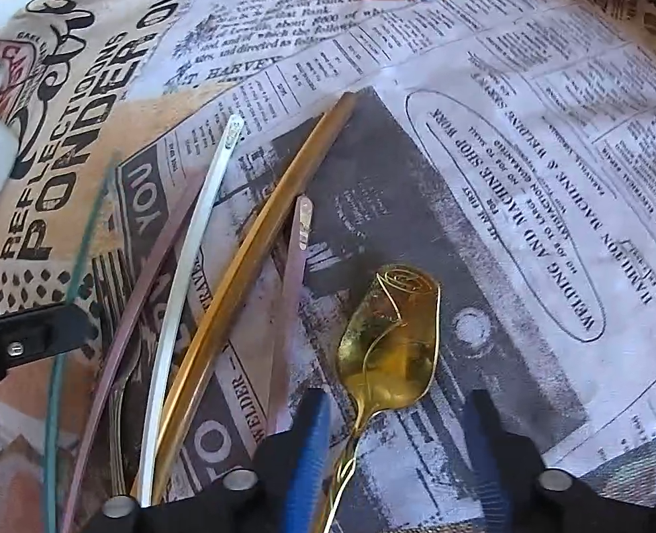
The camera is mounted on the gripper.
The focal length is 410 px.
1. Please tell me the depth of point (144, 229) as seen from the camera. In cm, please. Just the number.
18.9
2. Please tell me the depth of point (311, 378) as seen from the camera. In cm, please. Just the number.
14.2
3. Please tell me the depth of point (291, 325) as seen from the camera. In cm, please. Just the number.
15.1
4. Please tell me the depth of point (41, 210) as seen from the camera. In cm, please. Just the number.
22.4
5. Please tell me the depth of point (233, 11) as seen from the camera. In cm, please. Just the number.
25.3
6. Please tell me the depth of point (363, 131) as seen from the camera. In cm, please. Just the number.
17.7
